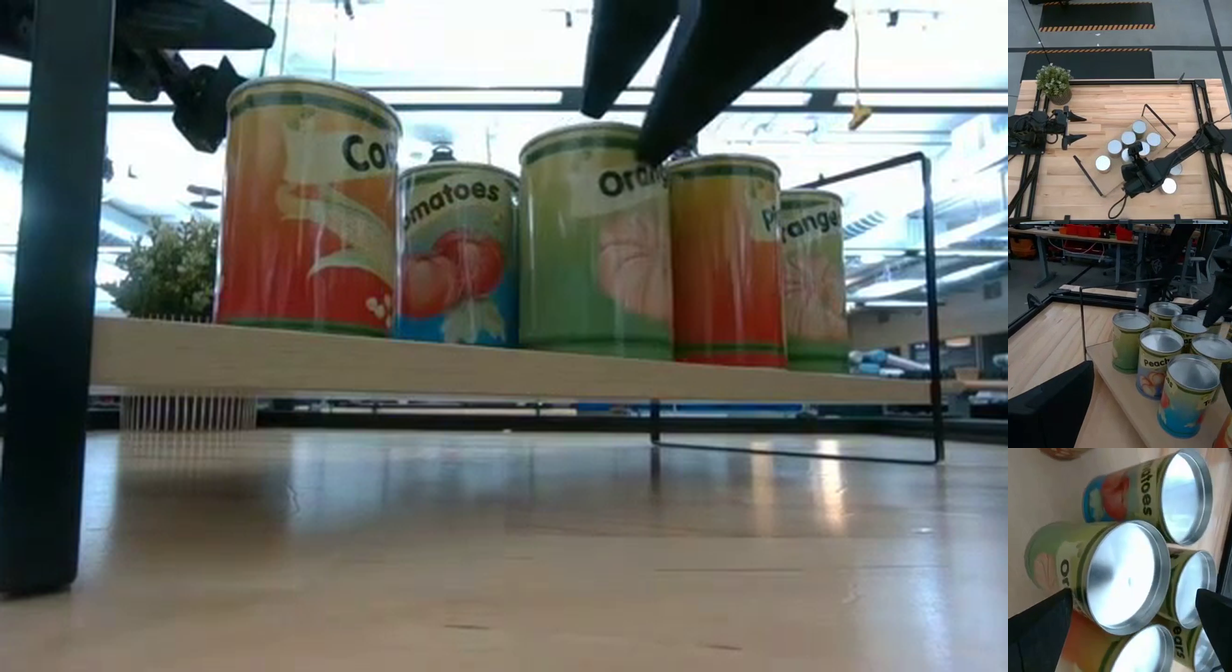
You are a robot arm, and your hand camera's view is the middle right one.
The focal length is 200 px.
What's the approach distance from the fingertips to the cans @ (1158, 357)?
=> 6.7in
